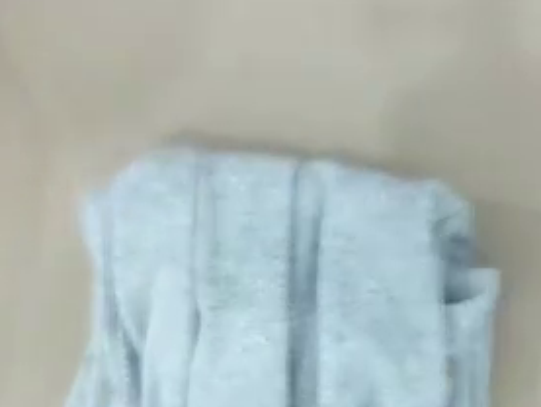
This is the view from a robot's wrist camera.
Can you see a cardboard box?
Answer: no
